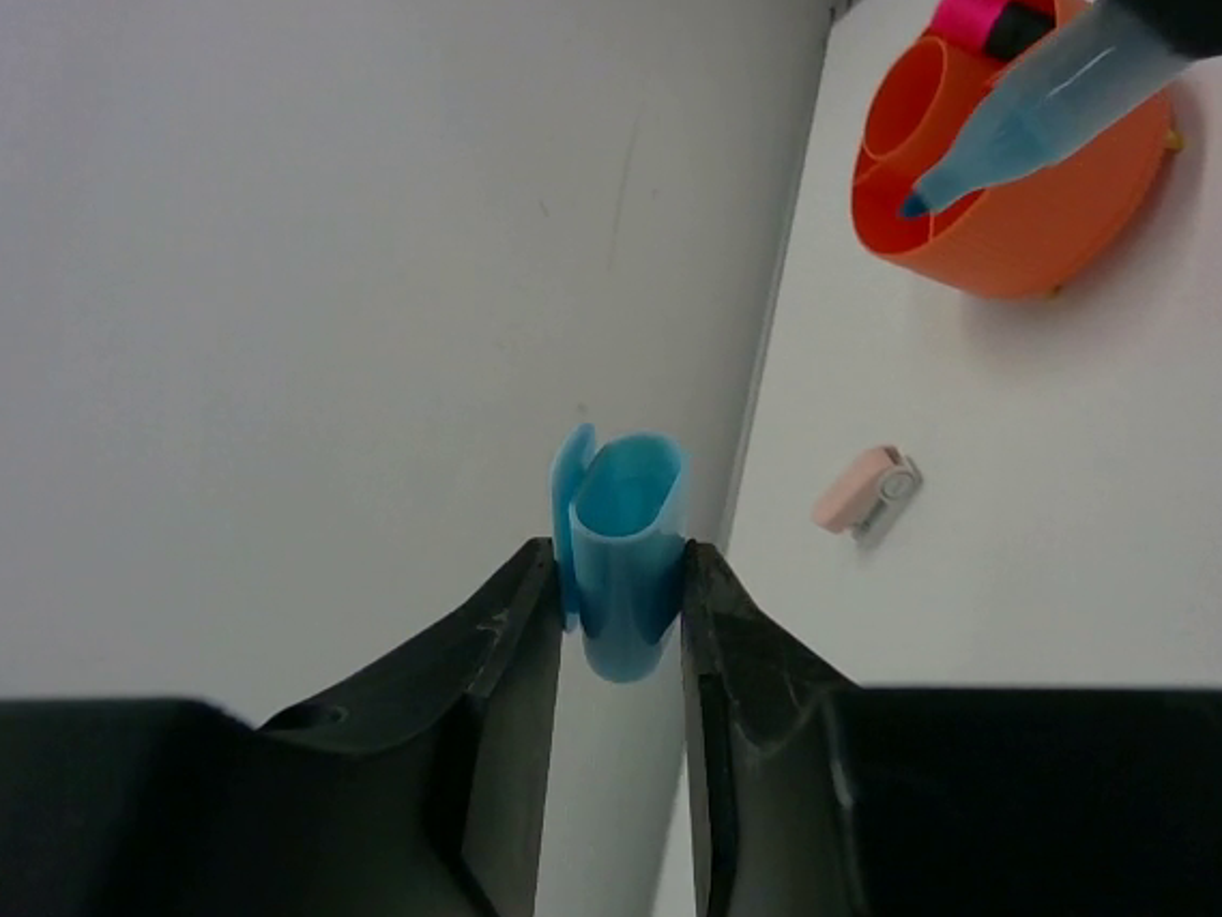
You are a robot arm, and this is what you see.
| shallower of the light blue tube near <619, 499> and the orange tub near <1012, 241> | the light blue tube |
